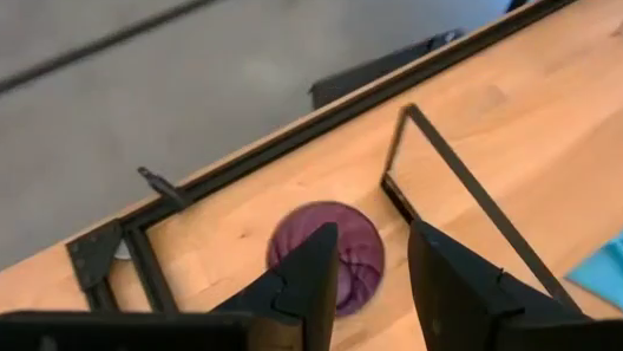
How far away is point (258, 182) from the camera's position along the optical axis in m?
0.488

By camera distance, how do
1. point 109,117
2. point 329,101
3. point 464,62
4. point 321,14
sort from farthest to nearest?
1. point 321,14
2. point 109,117
3. point 329,101
4. point 464,62

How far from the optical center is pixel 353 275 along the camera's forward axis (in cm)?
29.1

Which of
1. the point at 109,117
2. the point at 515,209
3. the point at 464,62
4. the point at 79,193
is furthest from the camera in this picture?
the point at 109,117

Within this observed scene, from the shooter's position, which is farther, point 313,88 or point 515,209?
point 313,88

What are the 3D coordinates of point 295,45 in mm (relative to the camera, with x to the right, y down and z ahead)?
(-65, -547, 1612)

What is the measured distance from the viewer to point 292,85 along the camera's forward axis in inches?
60.21

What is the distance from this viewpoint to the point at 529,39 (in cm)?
55.3

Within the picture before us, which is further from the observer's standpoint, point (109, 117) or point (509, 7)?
point (109, 117)

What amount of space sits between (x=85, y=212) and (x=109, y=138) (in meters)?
0.288

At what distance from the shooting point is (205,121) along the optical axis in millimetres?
1489

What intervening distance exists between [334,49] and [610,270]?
1366 mm

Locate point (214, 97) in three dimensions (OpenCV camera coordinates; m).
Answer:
(-0.380, -0.307, 1.531)

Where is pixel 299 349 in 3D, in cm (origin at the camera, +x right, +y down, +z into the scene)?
(-0.2, 2.5, 5.5)

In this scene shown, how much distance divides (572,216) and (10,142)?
179.8cm

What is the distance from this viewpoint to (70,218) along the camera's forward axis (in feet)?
4.473

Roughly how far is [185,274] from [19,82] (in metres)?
1.633

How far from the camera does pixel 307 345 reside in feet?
0.201

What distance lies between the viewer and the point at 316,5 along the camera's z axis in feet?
5.559

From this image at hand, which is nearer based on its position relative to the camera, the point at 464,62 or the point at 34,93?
the point at 464,62

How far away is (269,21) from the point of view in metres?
1.671

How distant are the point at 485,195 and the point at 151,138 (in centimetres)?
132.9

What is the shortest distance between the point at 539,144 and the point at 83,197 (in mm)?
1437
